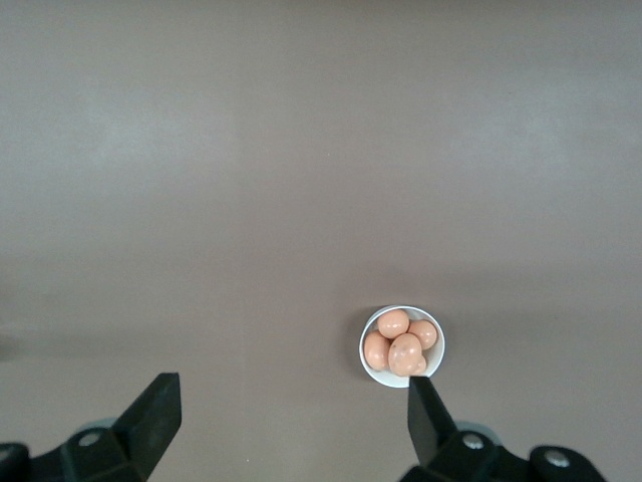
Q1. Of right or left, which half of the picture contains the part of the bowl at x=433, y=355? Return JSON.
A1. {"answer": "right"}

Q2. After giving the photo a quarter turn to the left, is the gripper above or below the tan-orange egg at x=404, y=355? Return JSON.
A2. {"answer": "below"}

